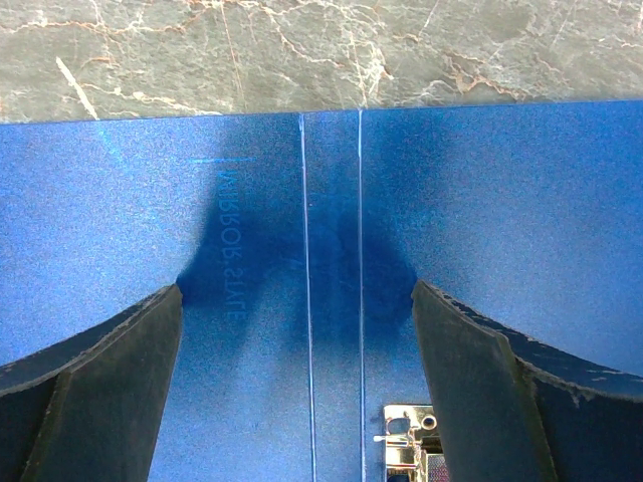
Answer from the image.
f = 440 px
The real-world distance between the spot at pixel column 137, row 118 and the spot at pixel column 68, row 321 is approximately 73 mm.
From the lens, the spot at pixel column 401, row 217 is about 141 mm away.
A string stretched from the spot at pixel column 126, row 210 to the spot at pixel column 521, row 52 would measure 133 mm.
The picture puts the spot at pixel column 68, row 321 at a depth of 146 mm.
